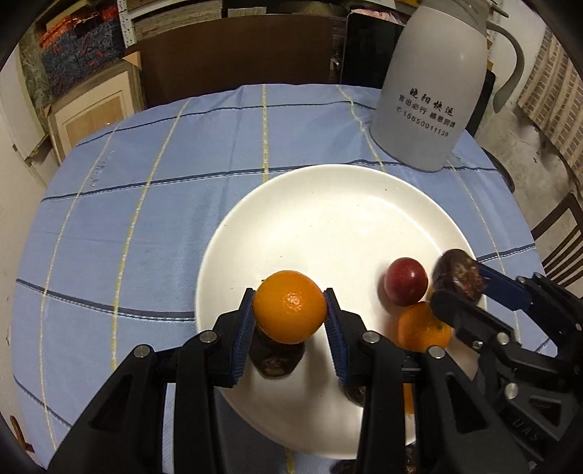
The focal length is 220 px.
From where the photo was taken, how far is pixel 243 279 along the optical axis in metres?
0.175

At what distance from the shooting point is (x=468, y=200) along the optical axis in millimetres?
256

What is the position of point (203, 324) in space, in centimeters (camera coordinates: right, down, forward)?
(-5.7, 5.7, 13.5)

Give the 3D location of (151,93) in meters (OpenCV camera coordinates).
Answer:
(-0.610, -0.646, 0.697)

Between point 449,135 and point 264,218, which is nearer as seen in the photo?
point 264,218

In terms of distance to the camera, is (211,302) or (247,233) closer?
(211,302)

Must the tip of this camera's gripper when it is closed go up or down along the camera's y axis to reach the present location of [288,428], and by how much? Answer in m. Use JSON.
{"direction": "down", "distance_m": 0.090}

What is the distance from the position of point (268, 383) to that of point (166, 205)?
0.210 meters

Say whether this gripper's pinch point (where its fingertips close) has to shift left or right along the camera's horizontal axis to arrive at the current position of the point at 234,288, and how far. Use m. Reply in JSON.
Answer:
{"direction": "left", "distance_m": 0.041}

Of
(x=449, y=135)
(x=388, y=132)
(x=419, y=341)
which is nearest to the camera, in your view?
(x=419, y=341)

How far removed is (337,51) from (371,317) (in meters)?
1.044

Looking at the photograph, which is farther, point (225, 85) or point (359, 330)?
point (225, 85)

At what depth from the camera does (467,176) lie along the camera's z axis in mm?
280

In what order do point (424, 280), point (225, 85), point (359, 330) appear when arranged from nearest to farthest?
point (359, 330) → point (424, 280) → point (225, 85)

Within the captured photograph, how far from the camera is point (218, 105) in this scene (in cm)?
33.9

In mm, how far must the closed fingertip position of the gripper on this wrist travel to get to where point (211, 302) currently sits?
58

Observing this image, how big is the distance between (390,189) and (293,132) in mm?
165

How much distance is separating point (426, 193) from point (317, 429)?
0.294 meters

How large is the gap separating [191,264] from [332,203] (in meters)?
0.149

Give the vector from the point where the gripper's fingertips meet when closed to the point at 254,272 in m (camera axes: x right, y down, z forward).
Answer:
(-0.028, -0.008, 0.051)

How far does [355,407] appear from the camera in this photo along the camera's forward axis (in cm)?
13.1

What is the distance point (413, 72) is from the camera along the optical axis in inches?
7.12

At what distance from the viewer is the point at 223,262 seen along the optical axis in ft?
0.547

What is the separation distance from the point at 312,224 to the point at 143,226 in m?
0.184

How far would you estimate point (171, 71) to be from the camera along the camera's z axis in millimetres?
650

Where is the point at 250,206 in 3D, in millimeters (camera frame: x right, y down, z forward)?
(-33, -28, 188)

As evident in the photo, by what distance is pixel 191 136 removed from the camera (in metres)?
0.294
